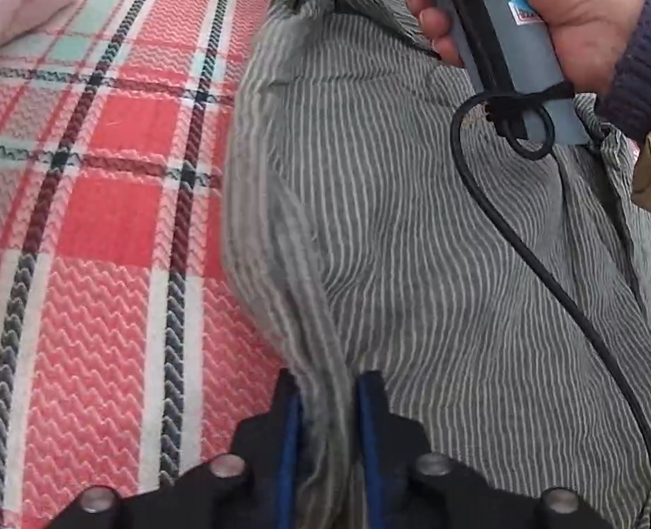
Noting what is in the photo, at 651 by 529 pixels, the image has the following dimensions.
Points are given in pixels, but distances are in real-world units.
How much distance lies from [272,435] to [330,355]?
0.036 metres

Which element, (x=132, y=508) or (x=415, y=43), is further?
(x=415, y=43)

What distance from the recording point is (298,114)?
0.594ft

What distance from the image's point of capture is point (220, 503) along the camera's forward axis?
72 mm

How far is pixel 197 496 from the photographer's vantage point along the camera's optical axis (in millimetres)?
71

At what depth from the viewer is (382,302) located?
0.156m

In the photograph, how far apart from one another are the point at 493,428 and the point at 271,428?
0.329 feet

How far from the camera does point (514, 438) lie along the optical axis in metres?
0.153

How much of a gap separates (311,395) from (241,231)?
0.190ft

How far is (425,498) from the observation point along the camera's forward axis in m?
0.076

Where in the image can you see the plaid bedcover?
[68,273]

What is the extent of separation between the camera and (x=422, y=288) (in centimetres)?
16.6

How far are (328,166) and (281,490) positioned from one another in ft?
0.420

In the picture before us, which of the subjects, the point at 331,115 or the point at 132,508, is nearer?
the point at 132,508

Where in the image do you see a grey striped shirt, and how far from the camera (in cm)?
(414, 259), 17.1 cm

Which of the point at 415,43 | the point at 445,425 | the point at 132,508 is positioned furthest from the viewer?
the point at 415,43

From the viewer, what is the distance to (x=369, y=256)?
16.2 centimetres

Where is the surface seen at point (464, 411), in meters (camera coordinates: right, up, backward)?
(0.053, -0.056, -0.151)

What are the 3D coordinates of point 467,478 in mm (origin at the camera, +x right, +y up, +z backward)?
(29, -43, -75)
